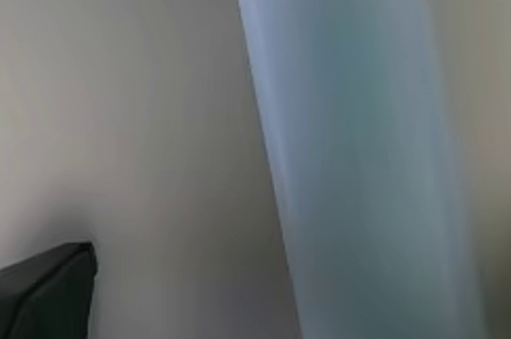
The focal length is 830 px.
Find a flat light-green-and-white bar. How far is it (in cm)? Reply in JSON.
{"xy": [371, 296], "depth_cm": 11.6}
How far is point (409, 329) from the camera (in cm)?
11.6
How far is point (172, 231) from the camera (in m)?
0.12
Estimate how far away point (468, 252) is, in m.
0.12
